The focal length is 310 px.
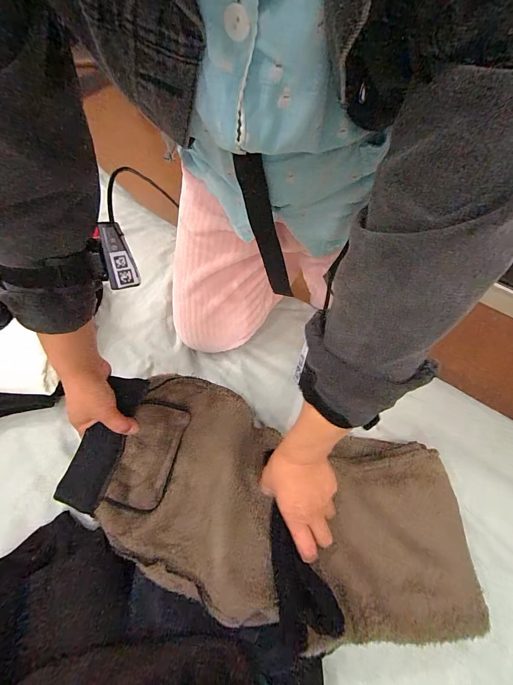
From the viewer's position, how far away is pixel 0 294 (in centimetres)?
29.7

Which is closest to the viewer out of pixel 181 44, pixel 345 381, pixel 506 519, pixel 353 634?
pixel 181 44

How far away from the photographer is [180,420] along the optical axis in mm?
472

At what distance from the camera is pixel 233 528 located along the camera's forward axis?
1.304 ft

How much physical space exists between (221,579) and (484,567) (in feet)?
1.305

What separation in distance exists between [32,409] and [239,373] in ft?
1.347

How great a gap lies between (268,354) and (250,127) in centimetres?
48.1

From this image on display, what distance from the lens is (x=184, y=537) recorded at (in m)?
0.410

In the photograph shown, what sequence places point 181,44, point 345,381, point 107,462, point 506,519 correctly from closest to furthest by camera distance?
point 181,44
point 345,381
point 107,462
point 506,519

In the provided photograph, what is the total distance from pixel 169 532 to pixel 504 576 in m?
0.493

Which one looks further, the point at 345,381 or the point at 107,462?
the point at 107,462

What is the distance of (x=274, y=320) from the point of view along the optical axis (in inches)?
27.87

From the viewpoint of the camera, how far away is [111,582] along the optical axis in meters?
0.439

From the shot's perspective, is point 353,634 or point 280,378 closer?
point 353,634

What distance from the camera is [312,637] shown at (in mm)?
346

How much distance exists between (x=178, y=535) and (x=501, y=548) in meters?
0.486

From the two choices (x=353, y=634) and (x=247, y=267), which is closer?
(x=353, y=634)

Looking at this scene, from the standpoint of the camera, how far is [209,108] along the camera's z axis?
22.3cm

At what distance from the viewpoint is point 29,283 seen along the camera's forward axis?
12.01 inches

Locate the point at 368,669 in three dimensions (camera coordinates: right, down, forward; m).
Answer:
(0.151, 0.443, 0.426)

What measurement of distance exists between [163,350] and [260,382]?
21.5 centimetres

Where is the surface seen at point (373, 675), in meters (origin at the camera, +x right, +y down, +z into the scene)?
(0.157, 0.447, 0.422)

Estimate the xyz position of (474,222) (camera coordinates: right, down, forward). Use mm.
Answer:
(113, -62, 163)
